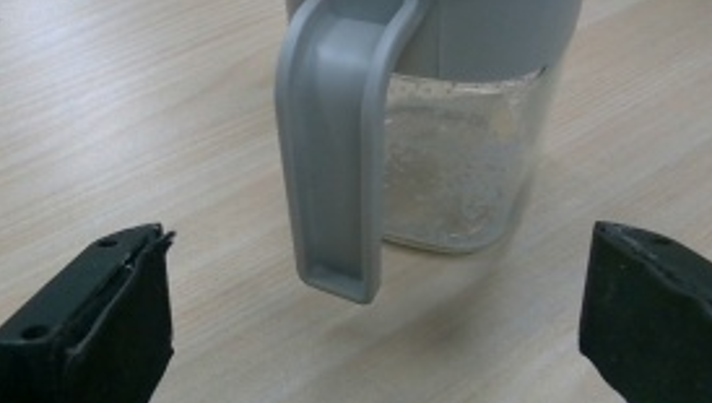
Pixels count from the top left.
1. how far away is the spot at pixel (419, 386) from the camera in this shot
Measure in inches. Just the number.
6.1
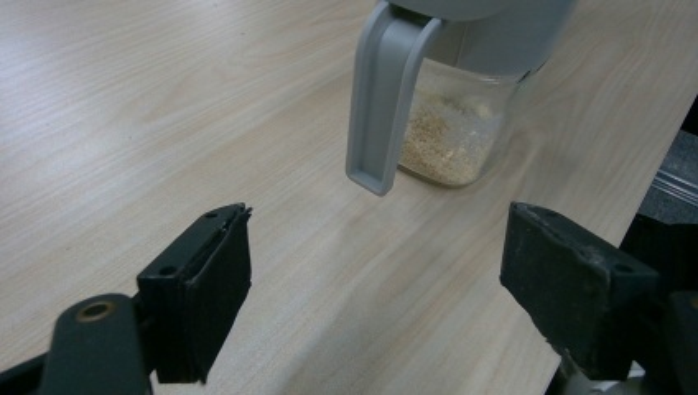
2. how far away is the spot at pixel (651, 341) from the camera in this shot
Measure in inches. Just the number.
2.5
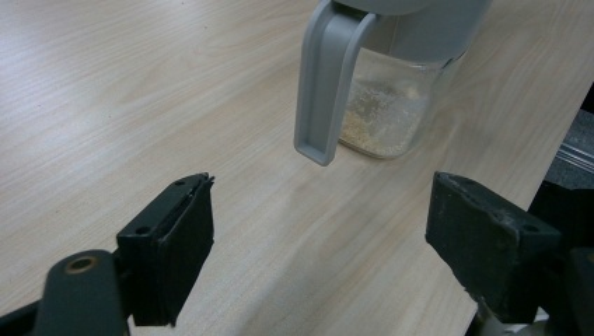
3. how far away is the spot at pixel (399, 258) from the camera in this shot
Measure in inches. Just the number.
5.9
